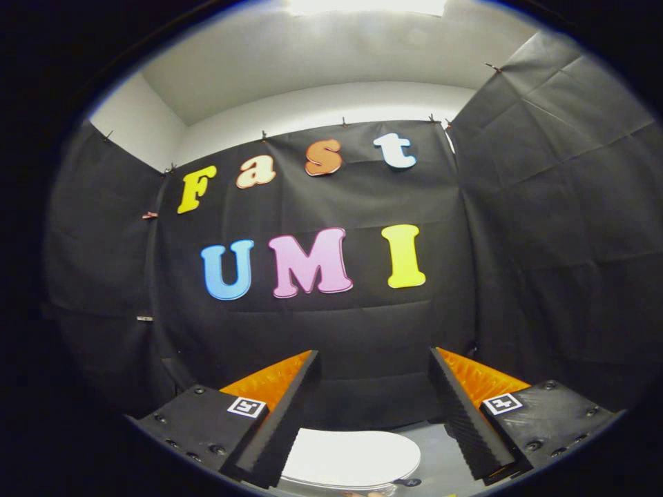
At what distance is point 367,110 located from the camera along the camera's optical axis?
5.456 feet

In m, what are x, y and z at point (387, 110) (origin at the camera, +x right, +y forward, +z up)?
(0.419, 1.640, 1.436)

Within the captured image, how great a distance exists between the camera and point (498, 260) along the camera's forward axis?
2.550 feet

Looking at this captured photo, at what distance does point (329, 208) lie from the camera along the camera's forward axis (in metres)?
1.055

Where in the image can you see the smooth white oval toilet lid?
[349, 455]

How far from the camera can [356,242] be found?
3.223 feet

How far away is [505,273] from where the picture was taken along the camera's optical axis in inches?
28.76

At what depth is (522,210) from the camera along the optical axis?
0.621 meters

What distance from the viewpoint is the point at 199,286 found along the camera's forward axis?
1.035 metres

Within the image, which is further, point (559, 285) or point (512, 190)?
point (512, 190)

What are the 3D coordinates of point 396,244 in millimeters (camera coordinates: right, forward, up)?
(280, 960, 20)

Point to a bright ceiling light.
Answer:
(367, 5)

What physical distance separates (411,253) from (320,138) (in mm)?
966

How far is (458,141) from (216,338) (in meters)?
1.817

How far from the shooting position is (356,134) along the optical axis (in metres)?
1.222

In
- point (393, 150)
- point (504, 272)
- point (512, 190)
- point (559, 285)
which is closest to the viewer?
point (559, 285)

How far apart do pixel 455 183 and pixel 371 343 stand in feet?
3.315

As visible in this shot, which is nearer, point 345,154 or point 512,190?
point 512,190

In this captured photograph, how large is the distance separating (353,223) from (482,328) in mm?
822
